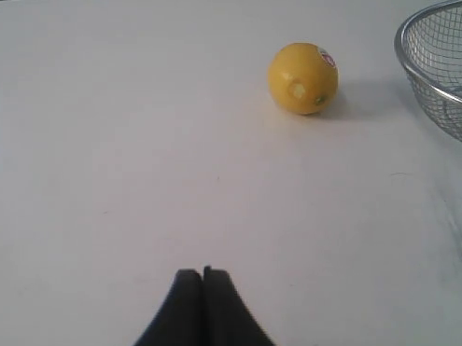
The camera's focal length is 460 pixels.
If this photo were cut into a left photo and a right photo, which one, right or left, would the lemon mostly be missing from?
Left.
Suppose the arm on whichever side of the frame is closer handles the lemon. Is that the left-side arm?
No.
